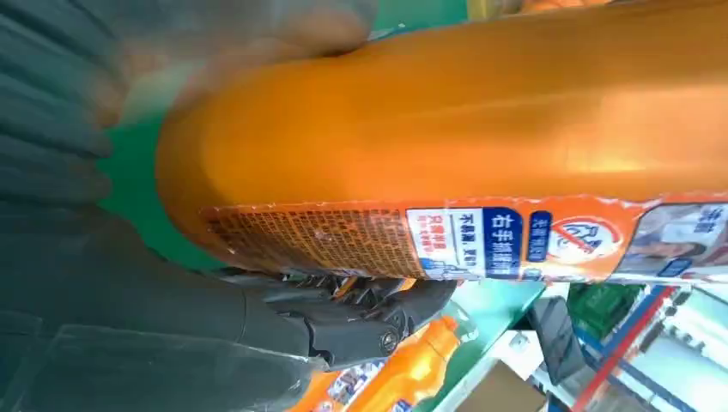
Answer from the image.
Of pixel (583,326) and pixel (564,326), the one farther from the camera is pixel (583,326).
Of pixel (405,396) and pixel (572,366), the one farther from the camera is pixel (572,366).
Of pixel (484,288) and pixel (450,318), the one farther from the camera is pixel (484,288).
